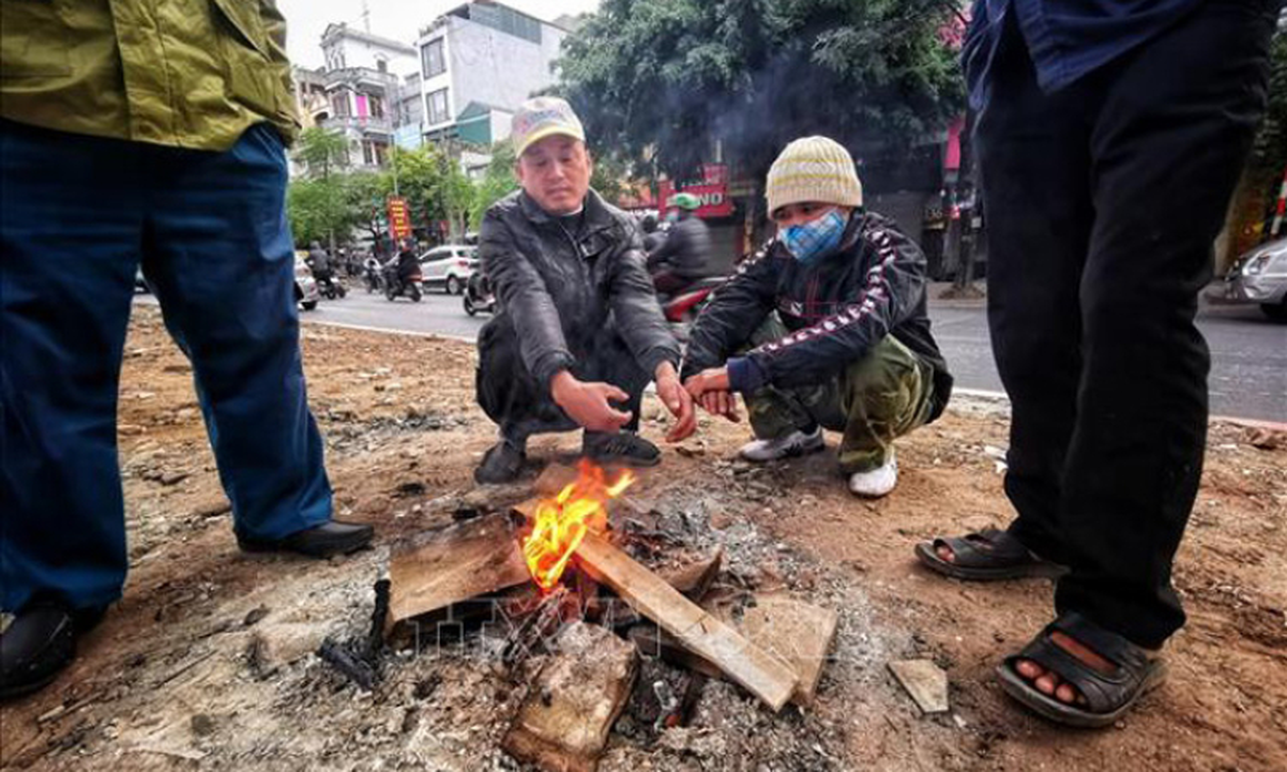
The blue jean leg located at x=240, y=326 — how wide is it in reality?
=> 0.22 metres
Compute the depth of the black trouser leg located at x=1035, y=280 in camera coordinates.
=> 1.13 metres
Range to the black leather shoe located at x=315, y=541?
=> 1.39 metres
